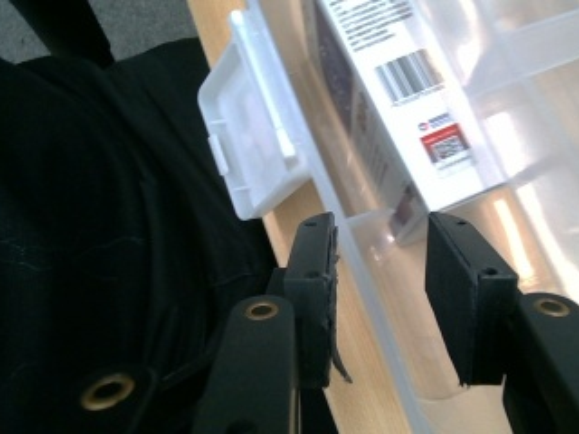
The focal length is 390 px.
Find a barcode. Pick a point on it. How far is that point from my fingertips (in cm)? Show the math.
Where the fingertips would meet: pixel (379, 247), depth ~ 11.2 cm
Barcode: pixel (409, 76), depth ~ 15.1 cm
Ahead = object depth - fingertip depth = 15.1 - 11.2 = 3.9 cm
Right of the fingertips ~ 1.5 cm
Down from the fingertips ~ -6.3 cm
Total distance = sqrt(ahead**2 + right**2 + down**2) = sqrt(3.9**2 + 1.5**2 + (-6.3)**2) = 7.6 cm
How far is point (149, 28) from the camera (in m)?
1.031
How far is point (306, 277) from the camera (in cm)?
7.5
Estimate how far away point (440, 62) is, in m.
0.153
